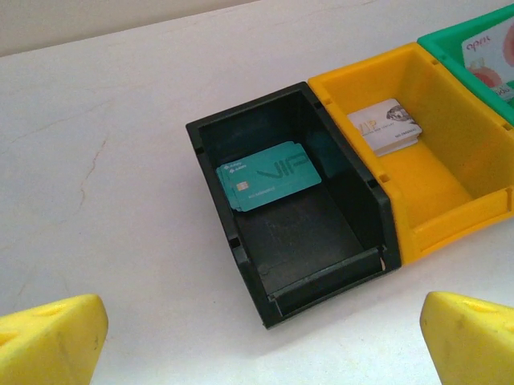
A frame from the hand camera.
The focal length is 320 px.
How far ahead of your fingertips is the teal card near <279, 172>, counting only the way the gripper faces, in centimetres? around 23.2 centimetres
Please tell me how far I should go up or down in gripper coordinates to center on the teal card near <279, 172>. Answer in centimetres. down by 5.0 centimetres
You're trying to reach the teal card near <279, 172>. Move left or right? right
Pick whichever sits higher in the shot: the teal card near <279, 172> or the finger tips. the teal card near <279, 172>
